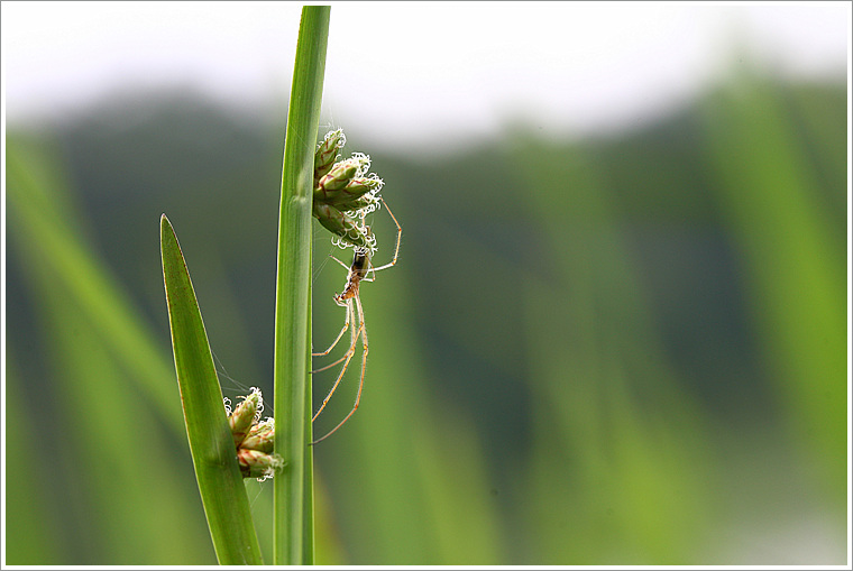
[request] Need depth of the green bud cluster at <345, 192> from the camera. Answer in cm. Format: JSON
[reply] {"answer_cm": 12}
[request] Give me the depth of point <333, 195>. Answer in cm. Format: JSON
[reply] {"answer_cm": 12}
[request] I'd like to know the distance between point <312, 37> and the green bud cluster at <345, 192>. Answer in cm. Format: JSON
[reply] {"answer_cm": 2}
[request] More than 8 cm between the camera and point <323, 176>? Format: JSON
[reply] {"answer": true}
[request] What is the distance between the camera and point <342, 212>? Answer in cm. Format: JSON
[reply] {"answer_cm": 12}
